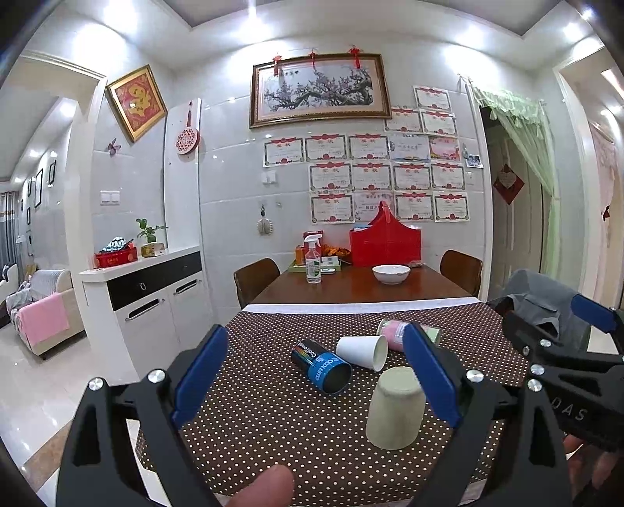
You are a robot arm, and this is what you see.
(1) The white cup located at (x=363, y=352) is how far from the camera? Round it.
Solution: Approx. 0.42 m
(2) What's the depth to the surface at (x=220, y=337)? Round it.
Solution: Approx. 0.10 m
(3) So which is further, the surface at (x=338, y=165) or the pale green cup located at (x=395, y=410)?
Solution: The surface at (x=338, y=165)
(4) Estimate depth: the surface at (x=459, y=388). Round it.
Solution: Approx. 0.06 m
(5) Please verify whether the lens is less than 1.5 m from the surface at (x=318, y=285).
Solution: Yes
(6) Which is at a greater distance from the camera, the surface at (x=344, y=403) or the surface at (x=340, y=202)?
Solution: The surface at (x=340, y=202)
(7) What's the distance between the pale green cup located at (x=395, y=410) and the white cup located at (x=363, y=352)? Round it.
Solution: Approx. 0.19 m
